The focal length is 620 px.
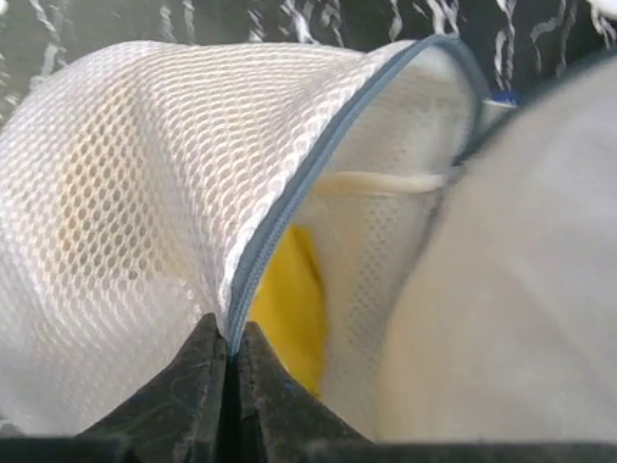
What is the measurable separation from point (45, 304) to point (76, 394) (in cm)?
2.7

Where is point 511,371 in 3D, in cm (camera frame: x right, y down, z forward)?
(5.9, 4.1, 18.7)

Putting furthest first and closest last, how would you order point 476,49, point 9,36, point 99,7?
point 476,49
point 99,7
point 9,36

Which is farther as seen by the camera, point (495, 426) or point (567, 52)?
point (567, 52)

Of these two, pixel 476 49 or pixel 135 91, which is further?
pixel 476 49

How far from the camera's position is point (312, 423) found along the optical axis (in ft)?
0.274

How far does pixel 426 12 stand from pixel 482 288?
252mm

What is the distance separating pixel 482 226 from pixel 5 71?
21.4 centimetres

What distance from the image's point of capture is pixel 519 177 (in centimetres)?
20.5

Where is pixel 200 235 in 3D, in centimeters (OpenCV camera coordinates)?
(-2.4, 0.1, 13.9)

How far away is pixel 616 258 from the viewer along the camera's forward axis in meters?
0.176

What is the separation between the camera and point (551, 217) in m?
0.193

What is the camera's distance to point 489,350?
193 millimetres

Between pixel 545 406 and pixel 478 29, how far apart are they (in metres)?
0.308

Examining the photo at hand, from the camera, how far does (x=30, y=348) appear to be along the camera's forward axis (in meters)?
0.171

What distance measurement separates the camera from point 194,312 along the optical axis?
14.6 cm

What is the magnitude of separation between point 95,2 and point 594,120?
0.223m

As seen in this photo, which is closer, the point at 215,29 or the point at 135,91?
the point at 135,91

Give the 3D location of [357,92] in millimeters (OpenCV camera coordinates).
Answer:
(11, -33, 151)

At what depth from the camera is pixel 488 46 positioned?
0.430m

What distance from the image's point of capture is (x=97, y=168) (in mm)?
170

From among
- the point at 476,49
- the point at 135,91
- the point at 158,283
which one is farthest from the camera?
the point at 476,49

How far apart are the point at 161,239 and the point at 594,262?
0.388 feet
